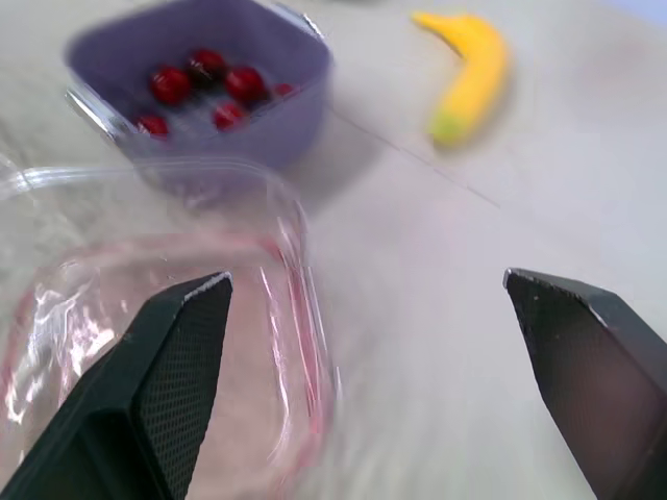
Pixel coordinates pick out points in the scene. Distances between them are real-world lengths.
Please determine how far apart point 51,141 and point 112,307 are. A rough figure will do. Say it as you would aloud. Fourteen centimetres
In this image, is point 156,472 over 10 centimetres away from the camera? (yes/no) No
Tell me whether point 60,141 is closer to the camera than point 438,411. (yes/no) No
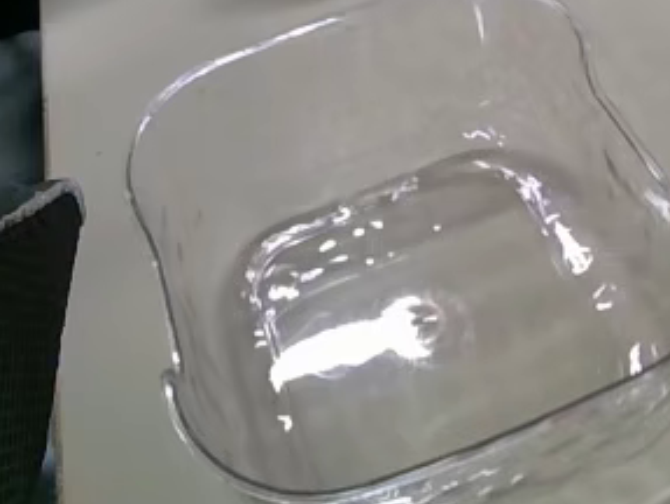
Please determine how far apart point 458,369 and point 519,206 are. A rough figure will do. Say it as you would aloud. Seven centimetres
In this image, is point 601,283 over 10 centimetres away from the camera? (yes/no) Yes
